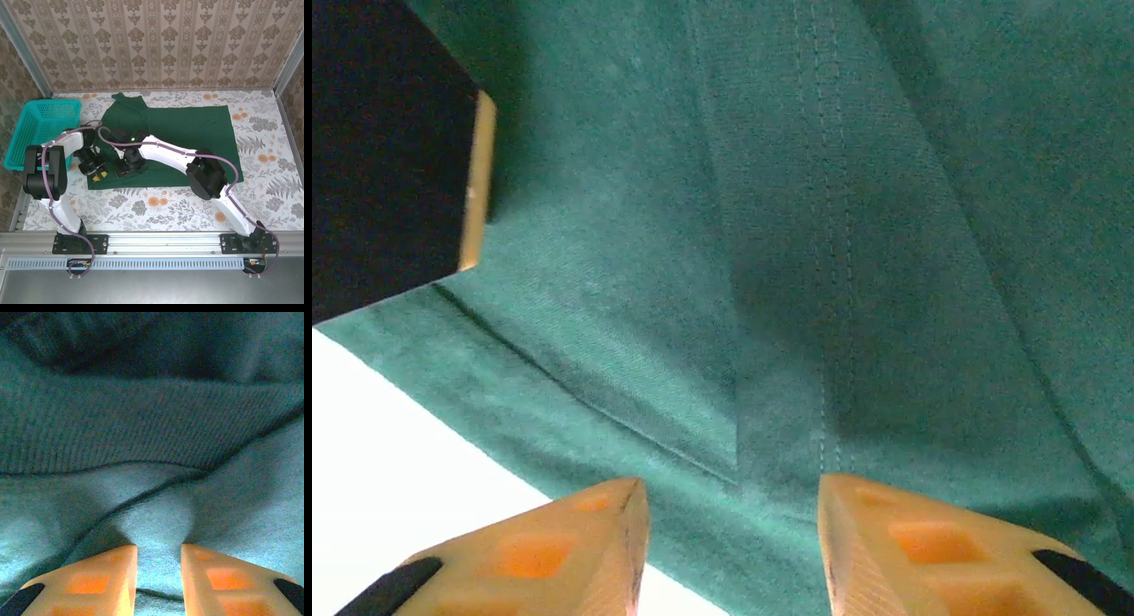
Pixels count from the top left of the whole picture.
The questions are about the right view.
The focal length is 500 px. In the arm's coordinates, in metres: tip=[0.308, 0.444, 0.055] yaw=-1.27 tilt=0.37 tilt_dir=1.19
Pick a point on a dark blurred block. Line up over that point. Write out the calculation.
Dark blurred block: pixel (383, 168)
Spot straight below the gripper: (763, 438)
Gap right in the image: about -0.052 m
Gap up in the image: about 0.060 m
Image right, in the arm's axes = (cos(yaw), sin(yaw)) = (cos(-1.27), sin(-1.27)) = (0.296, -0.955)
Image up, in the arm's axes = (-sin(yaw), cos(yaw)) = (0.955, 0.296)
Move = gap right * image right + gap up * image up = -0.052 * (0.296, -0.955) + 0.060 * (0.955, 0.296) = (0.042, 0.067) m
New position = tip + move = (0.308, 0.444) + (0.042, 0.067) = (0.350, 0.511) m
Length of the move = sqrt(0.042^2 + 0.067^2) = 0.079 m
Lined up to begin with (within 0.02 m)? 0.079 >= 0.02, so no
